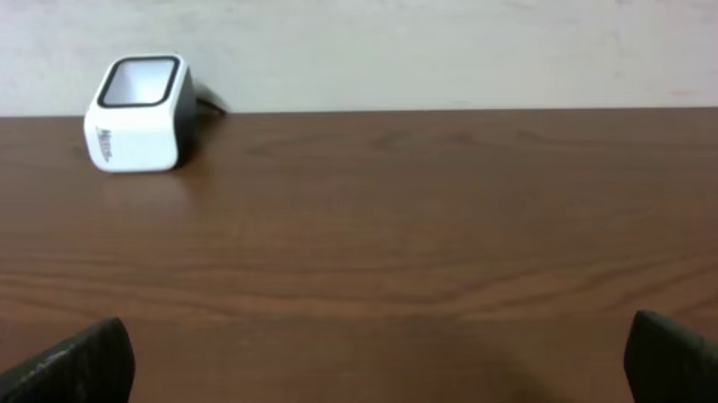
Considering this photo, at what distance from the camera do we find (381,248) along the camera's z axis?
0.374 meters

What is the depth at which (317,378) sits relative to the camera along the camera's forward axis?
27.9cm

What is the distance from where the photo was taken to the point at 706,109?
0.565 metres

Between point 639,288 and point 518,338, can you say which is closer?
point 518,338

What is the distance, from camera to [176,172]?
1.604 ft

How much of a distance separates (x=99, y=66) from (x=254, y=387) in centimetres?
47.9

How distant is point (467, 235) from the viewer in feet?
1.252

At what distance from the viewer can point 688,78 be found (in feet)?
1.829

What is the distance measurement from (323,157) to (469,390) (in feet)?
0.967

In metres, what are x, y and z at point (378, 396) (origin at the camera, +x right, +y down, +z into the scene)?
(0.011, 0.106, 0.267)

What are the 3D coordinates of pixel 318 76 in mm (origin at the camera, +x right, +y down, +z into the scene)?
(-48, -149, 577)

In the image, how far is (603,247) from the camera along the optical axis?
0.361 metres

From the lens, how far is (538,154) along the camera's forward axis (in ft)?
1.604

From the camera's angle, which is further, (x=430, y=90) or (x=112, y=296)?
(x=430, y=90)

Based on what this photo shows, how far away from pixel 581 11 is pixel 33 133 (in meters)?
0.652

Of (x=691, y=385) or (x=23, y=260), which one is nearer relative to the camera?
(x=691, y=385)

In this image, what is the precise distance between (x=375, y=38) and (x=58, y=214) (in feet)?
1.201

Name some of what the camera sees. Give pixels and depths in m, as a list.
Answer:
- scanner (138, 114): 0.461 m
